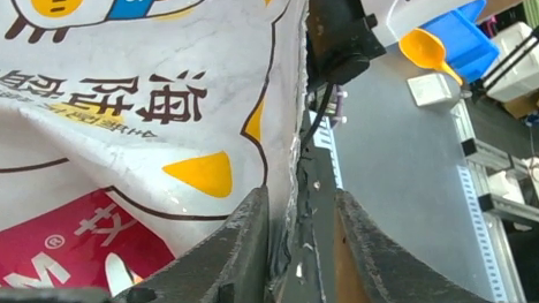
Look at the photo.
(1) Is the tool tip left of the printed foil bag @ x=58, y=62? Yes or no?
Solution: no
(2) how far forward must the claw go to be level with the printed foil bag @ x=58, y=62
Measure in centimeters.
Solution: 7.2cm
